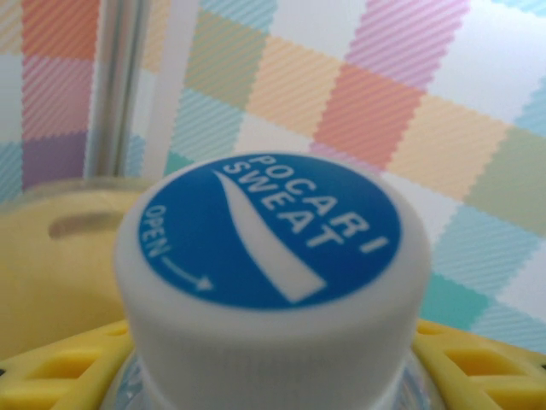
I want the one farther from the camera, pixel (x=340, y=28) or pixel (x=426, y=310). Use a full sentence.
From the camera's viewpoint, the farther of pixel (x=340, y=28) and pixel (x=426, y=310) is pixel (x=426, y=310).

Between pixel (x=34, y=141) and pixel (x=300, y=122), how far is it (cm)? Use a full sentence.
The vector from pixel (x=300, y=122) to pixel (x=34, y=141) has a length of 29.2 cm.

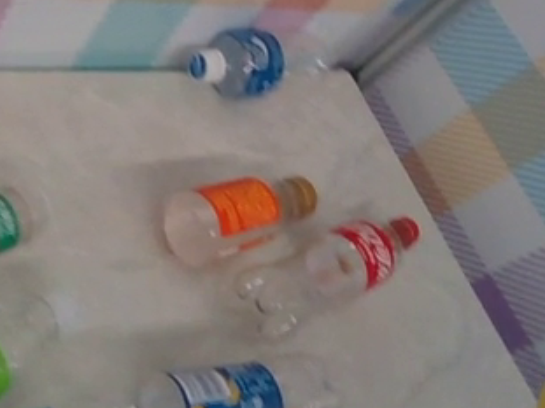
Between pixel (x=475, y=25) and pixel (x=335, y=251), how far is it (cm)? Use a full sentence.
The vector from pixel (x=335, y=251) to pixel (x=475, y=25) has a length of 37.5 cm.

